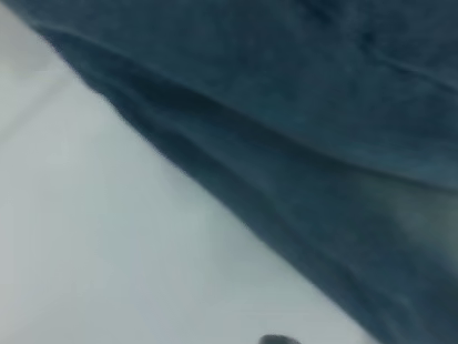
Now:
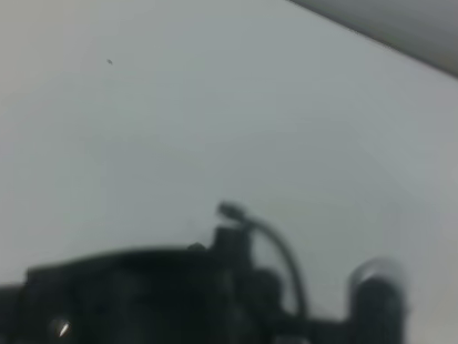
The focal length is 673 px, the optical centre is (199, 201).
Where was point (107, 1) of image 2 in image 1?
out of view
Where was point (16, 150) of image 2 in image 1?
out of view
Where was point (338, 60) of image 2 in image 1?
out of view
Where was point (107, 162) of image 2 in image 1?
out of view
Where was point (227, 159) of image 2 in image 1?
out of view
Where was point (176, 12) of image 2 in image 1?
out of view
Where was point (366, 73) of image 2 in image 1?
out of view
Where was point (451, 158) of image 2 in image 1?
out of view
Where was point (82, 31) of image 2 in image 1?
out of view
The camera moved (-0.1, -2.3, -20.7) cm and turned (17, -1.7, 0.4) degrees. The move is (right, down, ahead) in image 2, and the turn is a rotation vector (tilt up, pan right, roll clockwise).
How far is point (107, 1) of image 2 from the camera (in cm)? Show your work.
Same point in image 1: out of view, so can't triangulate
Depth: about 75.3 cm
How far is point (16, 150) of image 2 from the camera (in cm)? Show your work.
Same point in image 1: out of view, so can't triangulate
Depth: about 69.7 cm
